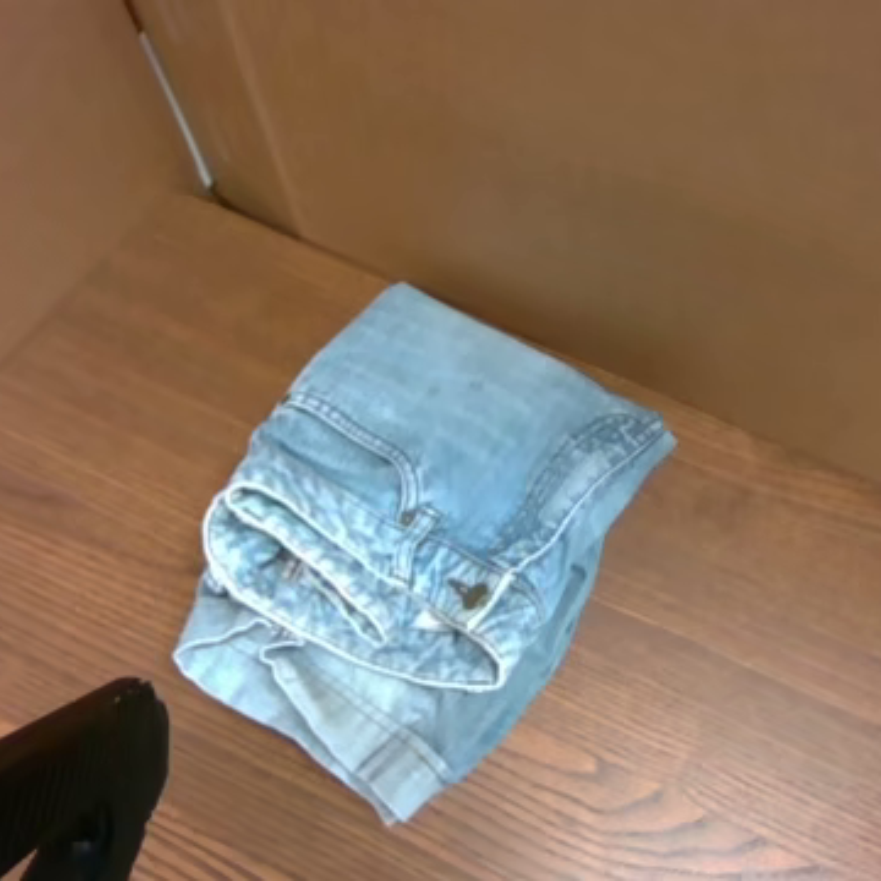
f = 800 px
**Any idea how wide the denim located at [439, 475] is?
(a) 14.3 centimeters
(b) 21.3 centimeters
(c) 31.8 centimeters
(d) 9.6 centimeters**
(b) 21.3 centimeters

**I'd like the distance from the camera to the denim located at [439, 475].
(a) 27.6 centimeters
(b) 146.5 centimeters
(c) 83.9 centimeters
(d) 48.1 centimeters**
(d) 48.1 centimeters

